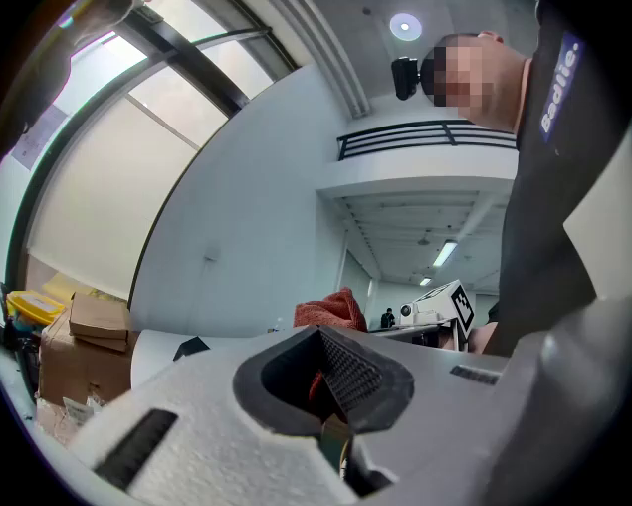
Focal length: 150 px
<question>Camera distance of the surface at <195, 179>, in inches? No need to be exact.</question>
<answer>The surface at <195, 179> sits about 26in away.</answer>
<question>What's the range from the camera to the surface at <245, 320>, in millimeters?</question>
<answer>Somewhere near 1018mm.</answer>
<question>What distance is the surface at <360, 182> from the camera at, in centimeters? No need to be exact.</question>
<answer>Looks like 137cm.</answer>
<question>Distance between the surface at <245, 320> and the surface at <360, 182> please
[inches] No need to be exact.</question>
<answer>Best guess: 62in.</answer>
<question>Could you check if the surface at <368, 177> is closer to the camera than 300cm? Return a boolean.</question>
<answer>True</answer>
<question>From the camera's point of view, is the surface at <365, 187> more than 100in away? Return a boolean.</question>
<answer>False</answer>
